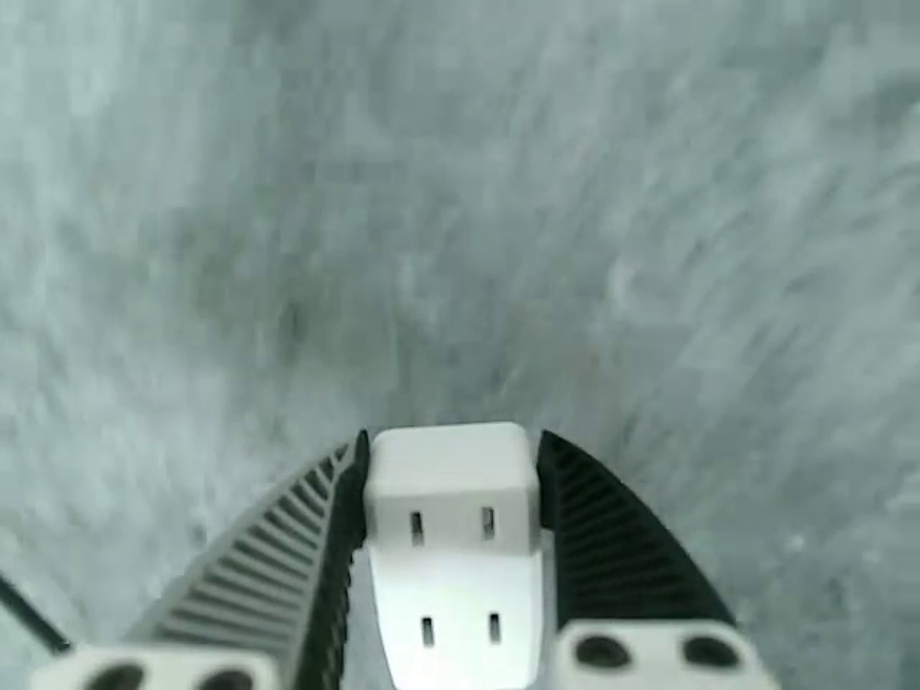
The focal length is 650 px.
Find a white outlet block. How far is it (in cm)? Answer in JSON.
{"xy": [452, 495], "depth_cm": 11.1}
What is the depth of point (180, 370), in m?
0.162
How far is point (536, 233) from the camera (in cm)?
13.7
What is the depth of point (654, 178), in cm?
13.0
